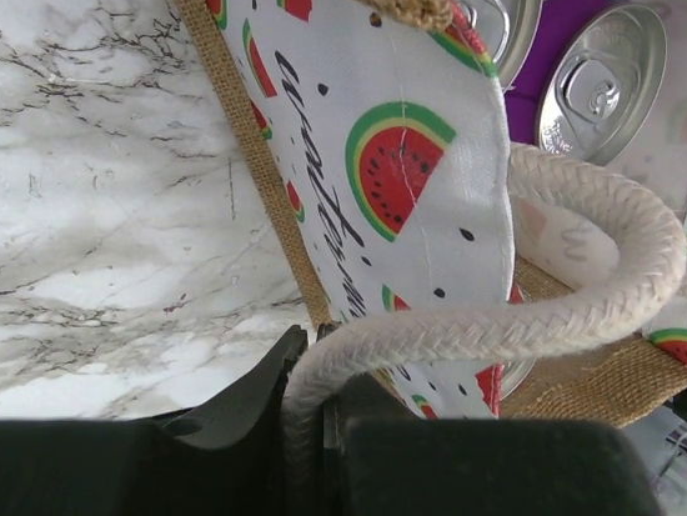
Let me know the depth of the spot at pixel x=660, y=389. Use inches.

8.4 in

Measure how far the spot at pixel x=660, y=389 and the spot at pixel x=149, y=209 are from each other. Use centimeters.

24.2 cm

